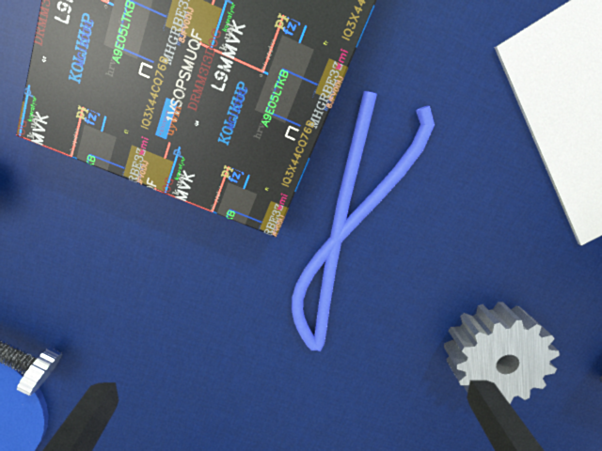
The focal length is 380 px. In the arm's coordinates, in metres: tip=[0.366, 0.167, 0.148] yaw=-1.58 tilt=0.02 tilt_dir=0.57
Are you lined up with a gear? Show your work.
Gear: pixel (497, 341)
Spot straight below the gripper: (296, 237)
Offset right in the picture ≈ 0.102 m
Offset up in the picture ≈ -0.049 m
Picture right, in the arm's axes = (cos(yaw), sin(yaw)) = (cos(-1.58), sin(-1.58)) = (-0.009, -1.000)
Picture up, in the arm's axes = (-sin(yaw), cos(yaw)) = (1.000, -0.009)
Move = offset right · picture right + offset up · picture up = 0.102 · (-0.009, -1.000) + (-0.049) · (1.000, -0.009) = (-0.050, -0.102) m
New position = tip + move = (0.366, 0.167) + (-0.050, -0.102) = (0.316, 0.065) m
Length of the move = √((-0.050)² + (-0.102)²) = 0.114 m
Lined up (within 0.02 m)? 0.114 ≥ 0.02, so no
